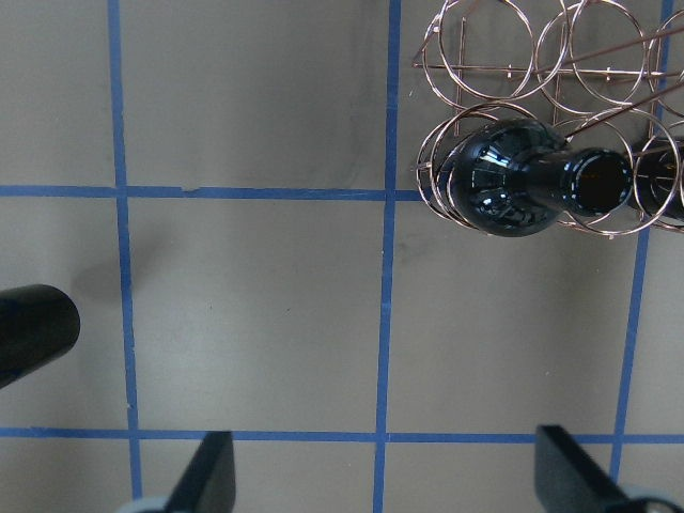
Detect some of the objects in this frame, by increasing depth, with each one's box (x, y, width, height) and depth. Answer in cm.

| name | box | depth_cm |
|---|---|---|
| dark glass bottle | [440, 119, 192, 117] | 26.3 |
| black cylinder | [0, 284, 80, 104] | 34.9 |
| dark glass bottle | [629, 138, 55, 83] | 38.8 |

